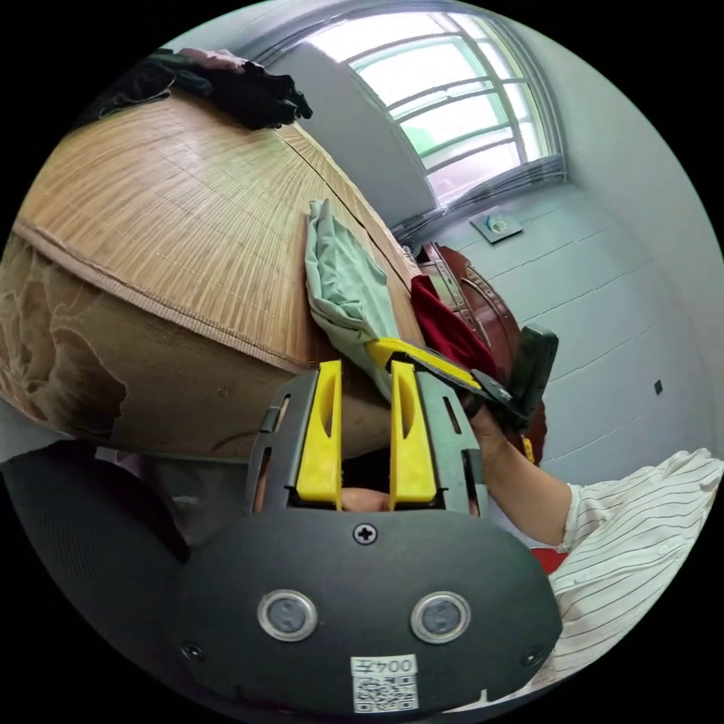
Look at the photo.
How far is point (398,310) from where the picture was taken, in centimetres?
approx. 80 centimetres
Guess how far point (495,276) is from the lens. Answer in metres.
approx. 2.12 metres
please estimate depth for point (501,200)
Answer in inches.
approx. 85 inches
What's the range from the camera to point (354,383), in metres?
approx. 0.30 metres
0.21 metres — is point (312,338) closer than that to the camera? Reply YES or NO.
NO
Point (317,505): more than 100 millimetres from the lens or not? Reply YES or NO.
NO
